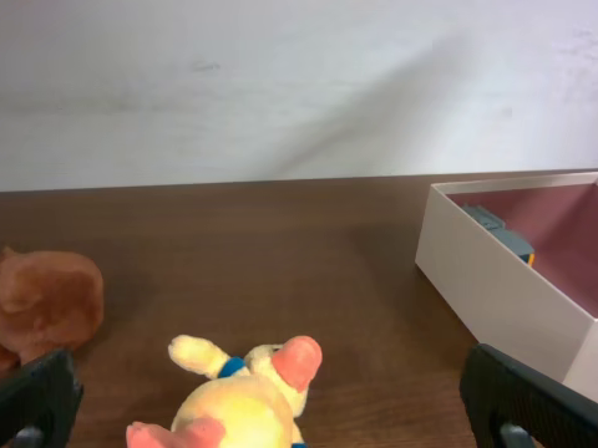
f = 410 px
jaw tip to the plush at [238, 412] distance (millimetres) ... 126
